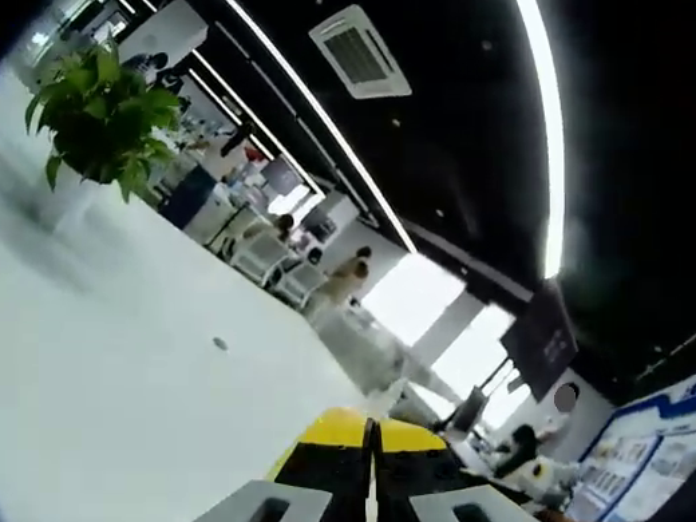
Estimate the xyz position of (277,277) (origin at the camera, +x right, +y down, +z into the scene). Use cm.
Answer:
(-85.1, 19.3, 336.1)

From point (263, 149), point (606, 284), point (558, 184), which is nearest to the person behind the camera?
point (558, 184)

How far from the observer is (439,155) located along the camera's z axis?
2.687 metres

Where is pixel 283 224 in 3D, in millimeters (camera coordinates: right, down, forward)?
(-645, -368, 2755)

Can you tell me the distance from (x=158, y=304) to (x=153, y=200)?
2675 millimetres

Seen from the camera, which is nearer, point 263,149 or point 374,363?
point 374,363

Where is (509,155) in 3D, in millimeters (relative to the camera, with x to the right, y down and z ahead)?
(1278, -891, 1926)

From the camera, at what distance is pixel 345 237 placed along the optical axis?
23.455ft

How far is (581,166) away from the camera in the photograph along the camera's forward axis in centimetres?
139.4

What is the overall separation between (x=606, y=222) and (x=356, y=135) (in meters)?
3.190

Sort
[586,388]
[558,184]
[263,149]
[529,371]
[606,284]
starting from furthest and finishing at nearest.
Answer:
[263,149] > [586,388] > [606,284] > [558,184] > [529,371]

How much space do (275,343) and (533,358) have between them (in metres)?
0.990

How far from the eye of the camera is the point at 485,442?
1437mm

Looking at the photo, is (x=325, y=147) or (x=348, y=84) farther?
(x=325, y=147)

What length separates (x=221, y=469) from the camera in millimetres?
269

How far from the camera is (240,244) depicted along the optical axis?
8.819ft

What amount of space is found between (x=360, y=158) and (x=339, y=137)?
0.486 m

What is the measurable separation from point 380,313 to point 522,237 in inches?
137.83

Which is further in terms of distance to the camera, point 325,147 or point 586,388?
point 325,147

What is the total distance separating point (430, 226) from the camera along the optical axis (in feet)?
15.490

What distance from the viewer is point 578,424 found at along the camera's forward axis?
262.7 centimetres

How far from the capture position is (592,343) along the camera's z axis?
8.832 feet

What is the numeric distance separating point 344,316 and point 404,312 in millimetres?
4216
